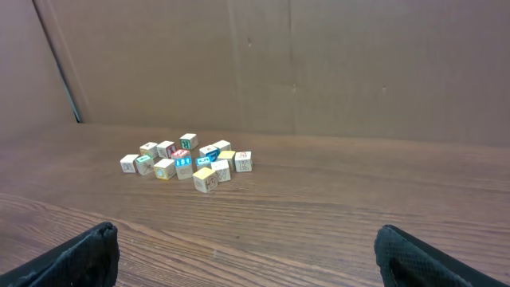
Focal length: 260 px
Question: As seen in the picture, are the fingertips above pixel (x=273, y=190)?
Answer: no

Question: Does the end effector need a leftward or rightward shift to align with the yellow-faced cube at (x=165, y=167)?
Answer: left

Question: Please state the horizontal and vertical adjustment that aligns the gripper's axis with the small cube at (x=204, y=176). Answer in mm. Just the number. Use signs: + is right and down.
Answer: -87, 171

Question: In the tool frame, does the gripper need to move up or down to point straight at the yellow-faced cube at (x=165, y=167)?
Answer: down

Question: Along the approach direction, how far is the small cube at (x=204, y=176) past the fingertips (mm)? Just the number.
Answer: 314

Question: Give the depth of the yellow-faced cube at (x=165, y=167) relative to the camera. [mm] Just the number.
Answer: 502

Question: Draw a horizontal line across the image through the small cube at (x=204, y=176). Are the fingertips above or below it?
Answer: below

